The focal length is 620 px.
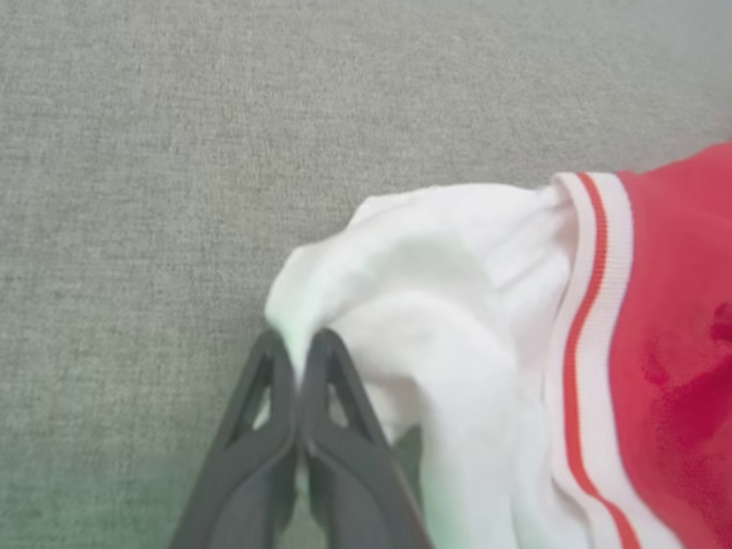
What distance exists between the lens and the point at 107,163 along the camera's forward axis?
155mm

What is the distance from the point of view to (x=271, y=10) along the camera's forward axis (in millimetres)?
220

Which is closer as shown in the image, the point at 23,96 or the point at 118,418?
the point at 118,418

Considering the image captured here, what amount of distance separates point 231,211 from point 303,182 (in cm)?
2.3

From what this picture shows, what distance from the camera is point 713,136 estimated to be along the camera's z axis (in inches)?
9.22

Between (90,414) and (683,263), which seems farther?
(683,263)

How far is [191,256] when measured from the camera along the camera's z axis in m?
0.145

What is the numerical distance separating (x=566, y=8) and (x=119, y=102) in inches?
8.11

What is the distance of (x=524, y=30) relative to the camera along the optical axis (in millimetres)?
255

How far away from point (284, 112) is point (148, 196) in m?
0.053

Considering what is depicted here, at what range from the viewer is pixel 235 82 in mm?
188

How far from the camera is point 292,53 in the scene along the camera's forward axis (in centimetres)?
20.5

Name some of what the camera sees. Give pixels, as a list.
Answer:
- white sleeve (462,338)

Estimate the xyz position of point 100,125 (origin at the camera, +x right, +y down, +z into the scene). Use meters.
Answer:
(-0.073, -0.041, 0.163)

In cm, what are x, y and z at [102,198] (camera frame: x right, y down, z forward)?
(-6.6, -1.9, 14.9)

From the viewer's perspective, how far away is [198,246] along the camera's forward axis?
0.485 ft

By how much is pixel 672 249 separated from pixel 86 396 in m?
0.134
